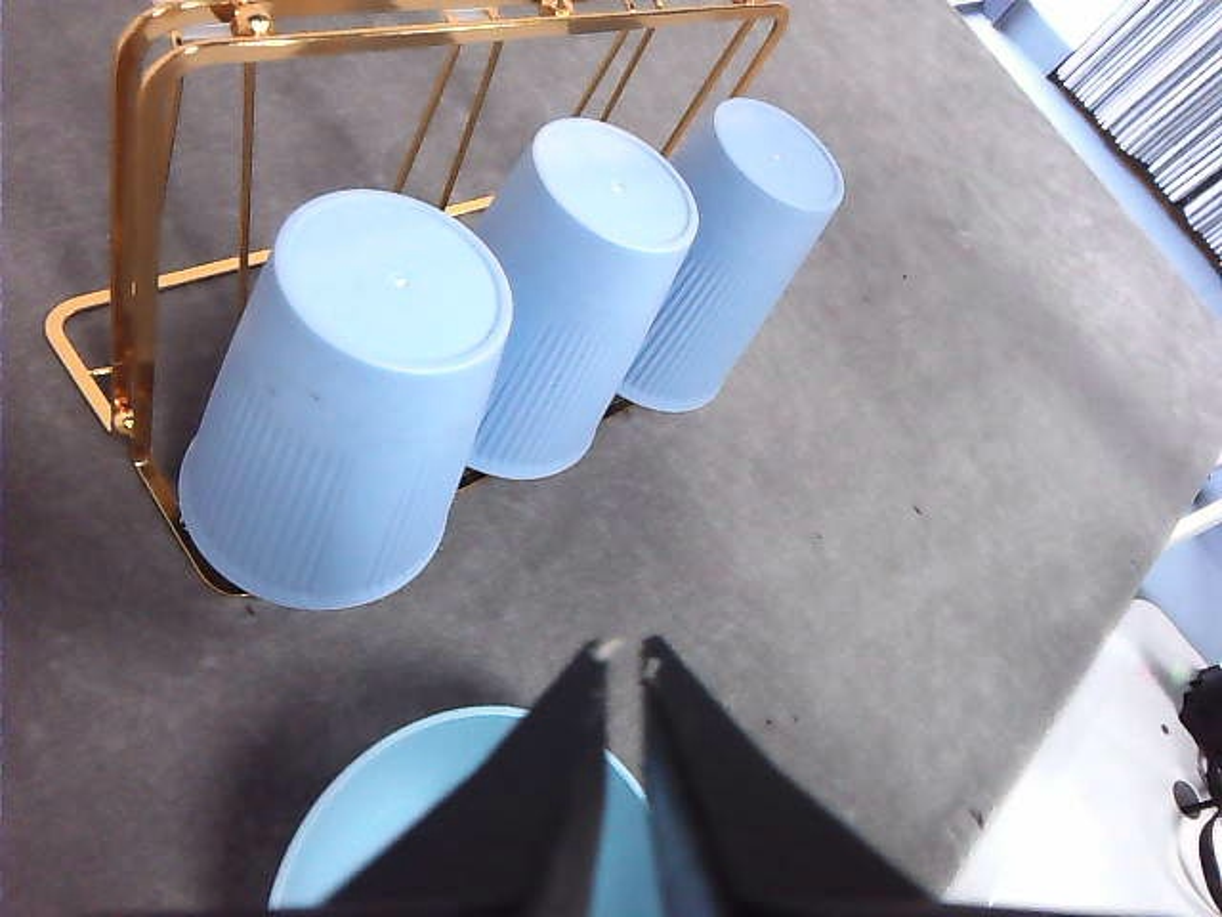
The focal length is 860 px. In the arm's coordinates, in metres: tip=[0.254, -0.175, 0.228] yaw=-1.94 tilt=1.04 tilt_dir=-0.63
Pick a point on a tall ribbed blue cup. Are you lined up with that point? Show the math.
Tall ribbed blue cup: pixel (766, 182)
Spot straight below the gripper: (370, 900)
Gap right in the image ≈ 0.072 m
Gap up in the image ≈ 0.205 m
Image right, in the arm's axes = (cos(yaw), sin(yaw)) = (cos(-1.94), sin(-1.94)) = (-0.361, -0.933)
Image up, in the arm's axes = (-sin(yaw), cos(yaw)) = (0.933, -0.361)
Move = gap right * image right + gap up * image up = 0.072 * (-0.361, -0.933) + 0.205 * (0.933, -0.361) = (0.165, -0.141) m
Goal = tip + move = (0.254, -0.175) + (0.165, -0.141) = (0.419, -0.316) m
Length of the move = sqrt(0.165^2 + (-0.141)^2) = 0.217 m
Lined up (within 0.02 m)? 0.217 >= 0.02, so no
